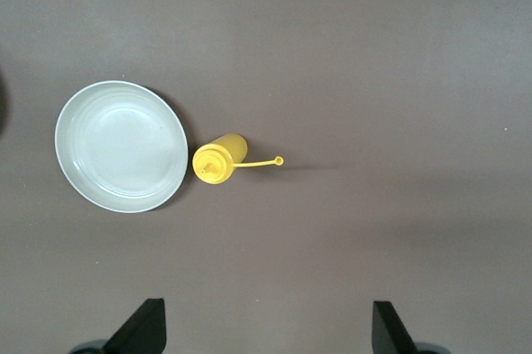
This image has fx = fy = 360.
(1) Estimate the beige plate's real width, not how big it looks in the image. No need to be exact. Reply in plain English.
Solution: Probably around 20 centimetres.
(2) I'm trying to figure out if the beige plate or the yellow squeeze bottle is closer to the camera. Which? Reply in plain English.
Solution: Going with the yellow squeeze bottle.
